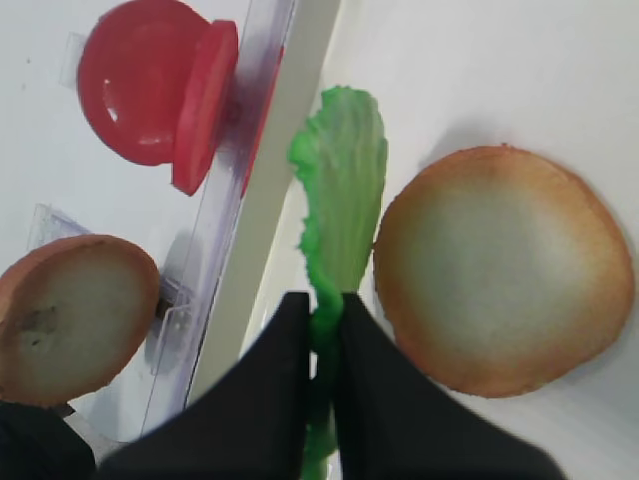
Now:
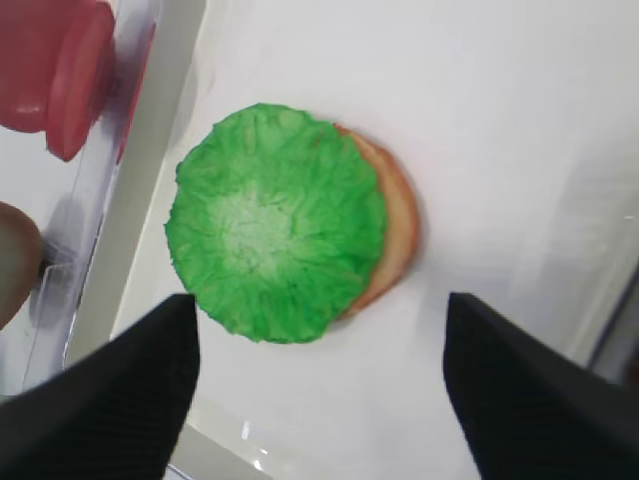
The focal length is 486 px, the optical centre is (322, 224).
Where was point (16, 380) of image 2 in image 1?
[132, 429]
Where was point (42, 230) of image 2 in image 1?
[159, 268]
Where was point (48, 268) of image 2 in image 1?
[168, 310]
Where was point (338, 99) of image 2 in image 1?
[505, 112]
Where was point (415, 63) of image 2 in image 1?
[616, 61]
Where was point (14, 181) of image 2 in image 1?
[133, 216]
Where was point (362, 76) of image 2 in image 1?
[539, 82]
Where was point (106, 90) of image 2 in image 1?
[227, 118]
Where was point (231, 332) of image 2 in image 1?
hidden
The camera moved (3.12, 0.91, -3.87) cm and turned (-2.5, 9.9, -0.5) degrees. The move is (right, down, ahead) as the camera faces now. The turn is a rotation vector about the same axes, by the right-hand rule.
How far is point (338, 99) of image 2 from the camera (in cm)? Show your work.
Same point in image 1: (505, 112)
Lens distortion: small
With the camera's turn undone = (505, 112) rotated by (2.5, -9.9, 0.5) degrees = (417, 97)
Parallax in x = 417 - 338 = 79 px
Pixels from centre = 417 - 322 = 95 px
Depth = (focal length × move right - pixels from centre × move ahead) / parallax = (486 × 3.12 - 95 × (-3.87)) / 79 = (1516.32 - (-367.65)) / 79 = 1883.97 / 79 = 23.8 cm
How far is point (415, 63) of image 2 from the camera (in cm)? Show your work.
Same point in image 1: (616, 61)
Lens distortion: small
With the camera's turn undone = (616, 61) rotated by (2.5, -9.9, 0.5) degrees = (516, 54)
Parallax in x = 516 - 415 = 101 px
Pixels from centre = 516 - 322 = 194 px
Depth = (focal length × move right - pixels from centre × move ahead) / parallax = (486 × 3.12 - 194 × (-3.87)) / 101 = (1516.32 - (-750.78)) / 101 = 2267.1 / 101 = 22.4 cm
